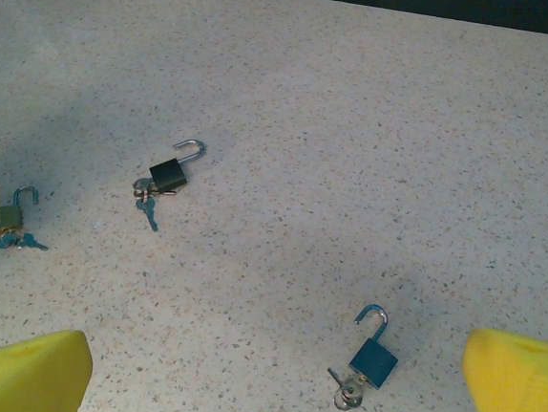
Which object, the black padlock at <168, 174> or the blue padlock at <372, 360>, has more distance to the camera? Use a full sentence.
In terms of distance to the camera, between the black padlock at <168, 174> and the blue padlock at <372, 360> the larger belongs to the black padlock.
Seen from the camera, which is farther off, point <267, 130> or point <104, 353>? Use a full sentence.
Of point <267, 130> and point <104, 353>, the one sitting further away is point <267, 130>.
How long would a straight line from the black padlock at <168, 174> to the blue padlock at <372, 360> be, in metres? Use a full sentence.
The distance from the black padlock at <168, 174> to the blue padlock at <372, 360> is 0.235 m.
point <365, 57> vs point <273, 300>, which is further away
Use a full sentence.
Seen from the camera, of point <365, 57> and point <273, 300> the further one is point <365, 57>.
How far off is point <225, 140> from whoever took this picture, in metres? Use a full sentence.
The depth of point <225, 140> is 0.387 m.
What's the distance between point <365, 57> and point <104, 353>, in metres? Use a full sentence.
As the crow flies, point <365, 57> to point <104, 353> is 0.413 m.
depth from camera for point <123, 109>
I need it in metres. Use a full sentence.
The camera is separated from point <123, 109> by 0.418 m.
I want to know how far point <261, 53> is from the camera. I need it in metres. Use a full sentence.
Seen from the camera, point <261, 53> lies at a depth of 0.464 m.
